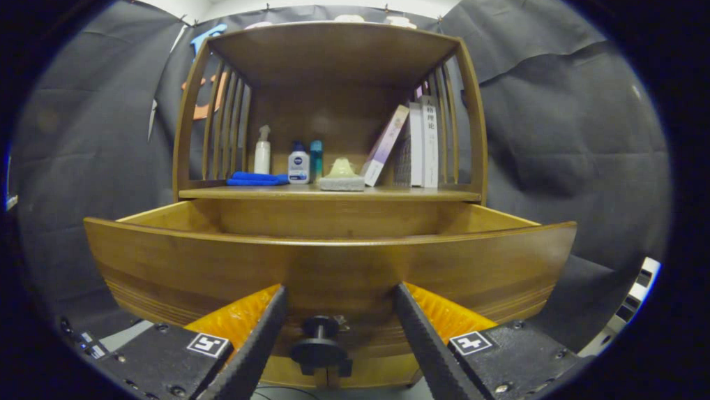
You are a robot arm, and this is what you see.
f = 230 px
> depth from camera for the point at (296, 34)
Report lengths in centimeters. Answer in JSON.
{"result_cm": 33.1}
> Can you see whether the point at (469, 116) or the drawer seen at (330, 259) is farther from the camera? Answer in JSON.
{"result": "point at (469, 116)"}
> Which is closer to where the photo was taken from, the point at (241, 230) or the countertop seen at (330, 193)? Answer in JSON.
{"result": "countertop seen at (330, 193)"}
